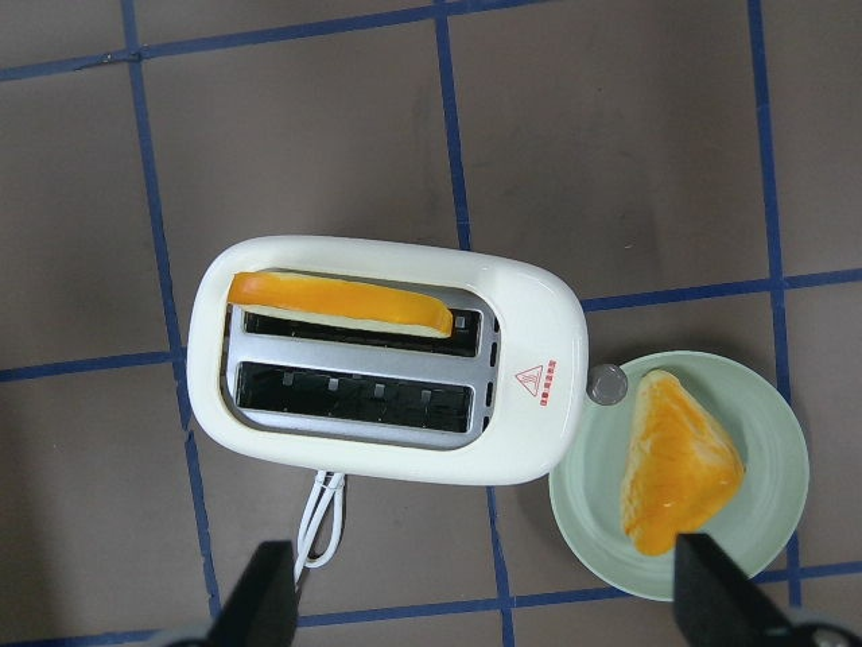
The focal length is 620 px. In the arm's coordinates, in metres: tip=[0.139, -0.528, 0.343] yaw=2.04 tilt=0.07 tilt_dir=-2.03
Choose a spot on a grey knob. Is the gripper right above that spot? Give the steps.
Grey knob: pixel (606, 386)
Going straight down, the gripper lands at: (472, 418)
Offset right in the picture: about 0.077 m
Offset up in the picture: about 0.015 m
Picture right, in the arm's axes = (cos(yaw), sin(yaw)) = (cos(2.04), sin(2.04)) = (-0.452, 0.892)
Picture up, in the arm's axes = (-sin(yaw), cos(yaw)) = (-0.892, -0.452)
Move = offset right * picture right + offset up * picture up = 0.077 * (-0.452, 0.892) + 0.015 * (-0.892, -0.452) = (-0.048, 0.062) m
Goal = tip + move = (0.139, -0.528) + (-0.048, 0.062) = (0.091, -0.466) m
Distance to move = sqrt((-0.048)^2 + 0.062^2) = 0.078 m
Lined up (within 0.02 m)? 0.078 >= 0.02, so no
